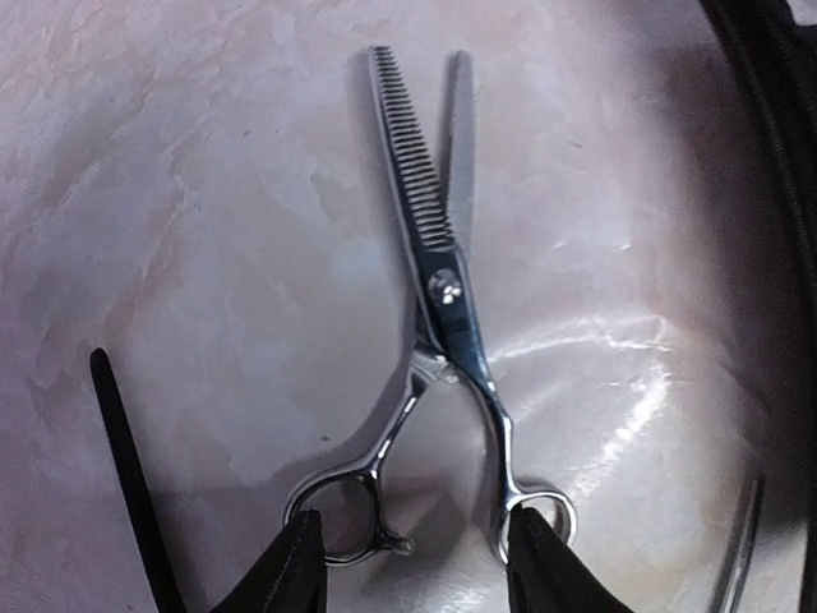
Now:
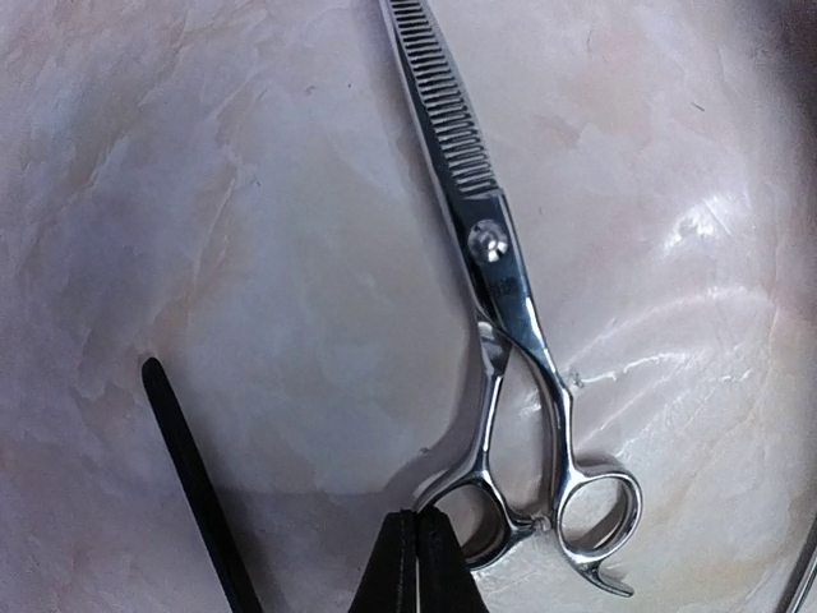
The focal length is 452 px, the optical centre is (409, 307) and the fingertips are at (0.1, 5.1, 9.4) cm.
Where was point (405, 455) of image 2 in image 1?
[307, 442]
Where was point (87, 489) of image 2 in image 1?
[32, 474]
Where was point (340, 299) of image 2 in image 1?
[258, 304]
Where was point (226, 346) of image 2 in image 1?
[163, 341]
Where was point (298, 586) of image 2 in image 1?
[211, 570]
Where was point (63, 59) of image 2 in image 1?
[50, 93]
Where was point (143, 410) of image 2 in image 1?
[88, 397]
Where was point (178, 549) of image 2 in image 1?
[108, 535]
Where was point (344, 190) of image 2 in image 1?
[266, 215]
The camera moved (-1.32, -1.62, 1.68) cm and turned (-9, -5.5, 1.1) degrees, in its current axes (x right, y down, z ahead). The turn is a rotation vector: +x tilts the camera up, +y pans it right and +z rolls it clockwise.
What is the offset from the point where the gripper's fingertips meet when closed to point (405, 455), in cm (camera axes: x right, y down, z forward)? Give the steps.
In image 1: (307, 442)
Lens distortion: small
Without the rotation = (307, 442) rotated by (9, 5.5, -1.1) degrees = (356, 367)
Shift in y = 367 - 455 = -88 px
Pixels from centre = 367 - 307 = 60 px
Depth = (focal length × move down - pixels from centre × move ahead) / shift = (452 × (-1.62) - 60 × 1.68) / (-88) = (-732.24 - 100.8) / (-88) = -833.04 / (-88) = 9.5 cm
Right of the camera = (x - centre x) × depth / focal length = (405 - 409) × 9.5 / 452 = -0.1 cm
Down from the camera = (y - centre y) × depth / focal length = (455 - 307) × 9.5 / 452 = 3.1 cm
Offset = (right, down, depth) - fingertips = (-0.1, 3.1, 9.5) - (0.1, 5.1, 9.4) = (-0.2, -2.0, 0.1) cm
Would the fingertips close on that exact spot? maybe
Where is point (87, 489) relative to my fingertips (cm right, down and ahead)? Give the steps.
In image 1: (32, 474)
Lens distortion: too large to triangulate
Estimated depth ≈ 10.3 cm
Right of the camera ≈ -9.6 cm
Down from the camera ≈ 5.4 cm
Offset = (right, down, depth) - fingertips = (-9.6, 5.4, 10.3) - (0.1, 5.1, 9.4) = (-9.7, 0.3, 0.9) cm
Would the fingertips close on that exact spot? no
